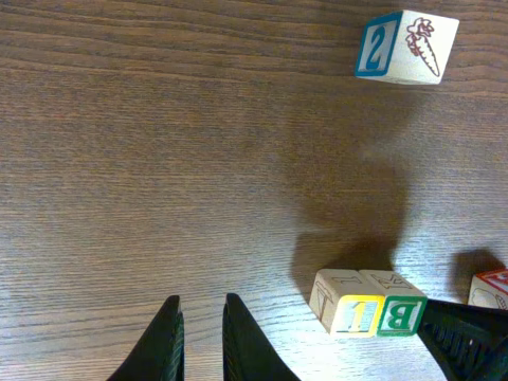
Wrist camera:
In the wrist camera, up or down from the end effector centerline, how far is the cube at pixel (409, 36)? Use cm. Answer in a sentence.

In end-effector coordinates, the vertical delta from the gripper's pointing axis to the cube at pixel (409, 36) is 6.7cm up.

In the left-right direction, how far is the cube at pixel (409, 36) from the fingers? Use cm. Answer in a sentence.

The lateral offset of the cube at pixel (409, 36) from the gripper fingertips is 9.6cm to the right.

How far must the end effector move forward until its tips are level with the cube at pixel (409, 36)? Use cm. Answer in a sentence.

Along the gripper's pointing direction, the cube at pixel (409, 36) lies ahead of the fingertips by 10.5cm.

